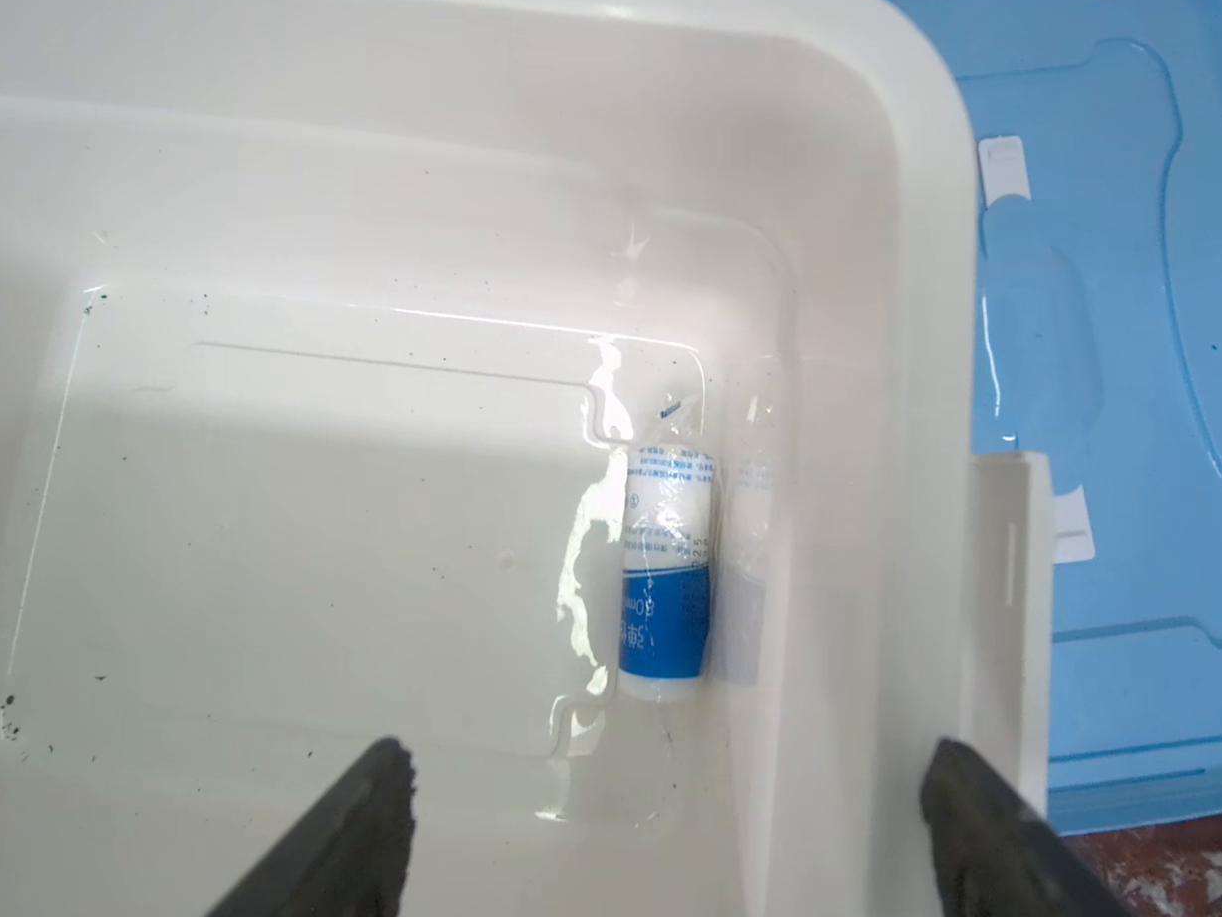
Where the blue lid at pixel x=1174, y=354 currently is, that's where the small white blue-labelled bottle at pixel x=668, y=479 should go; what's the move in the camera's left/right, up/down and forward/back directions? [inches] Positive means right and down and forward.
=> (8.2, -1.7, 1.2)
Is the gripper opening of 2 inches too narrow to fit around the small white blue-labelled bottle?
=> No
